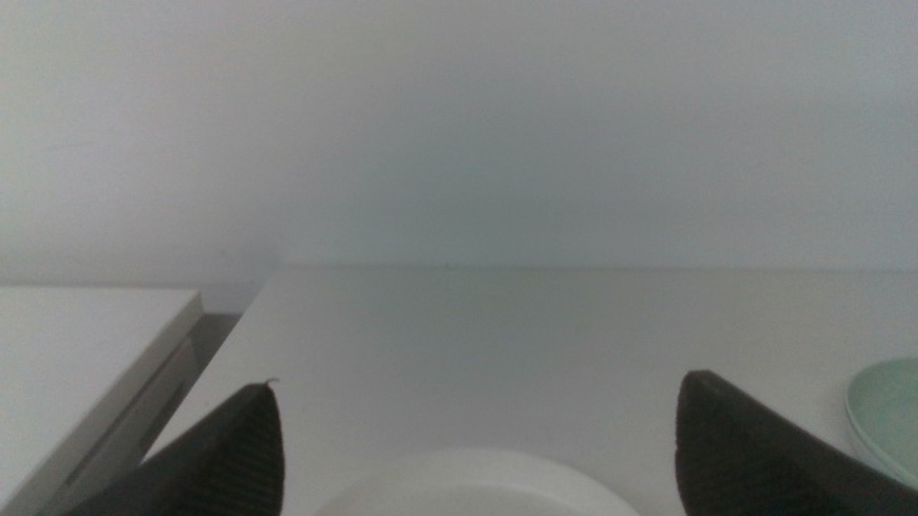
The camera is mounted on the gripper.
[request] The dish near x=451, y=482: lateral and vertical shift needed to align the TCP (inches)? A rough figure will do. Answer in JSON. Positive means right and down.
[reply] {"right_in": 0, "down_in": 7}
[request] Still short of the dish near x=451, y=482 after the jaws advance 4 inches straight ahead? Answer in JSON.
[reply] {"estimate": true}
